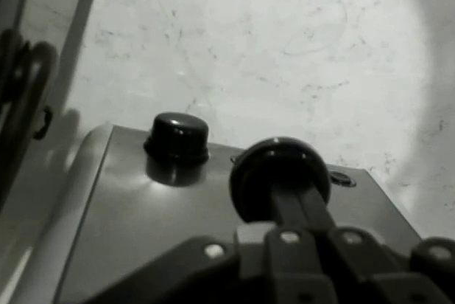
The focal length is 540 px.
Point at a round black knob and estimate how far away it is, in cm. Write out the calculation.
Location: (176, 144)
Edges: (147, 139), (207, 139)
Span in the image = 207 − 147 = 60 px
Actual span ≈ 2.8 cm
Depth = focal length × actual span ÷ span in the image = 540 × 2.8 ÷ 60 = 25.2 cm
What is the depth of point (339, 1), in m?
0.269
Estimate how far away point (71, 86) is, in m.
0.283
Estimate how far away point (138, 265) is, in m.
0.183
